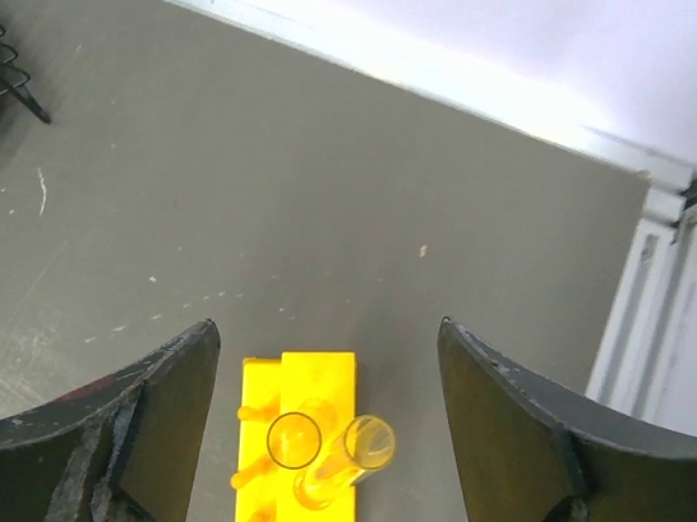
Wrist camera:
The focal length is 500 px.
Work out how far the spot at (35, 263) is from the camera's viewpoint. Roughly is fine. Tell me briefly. The camera is 37 centimeters from the spot at (35, 263).
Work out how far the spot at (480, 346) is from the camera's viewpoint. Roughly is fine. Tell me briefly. The camera is 12 centimeters from the spot at (480, 346).
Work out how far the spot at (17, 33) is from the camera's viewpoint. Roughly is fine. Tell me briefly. The camera is 43 centimeters from the spot at (17, 33).
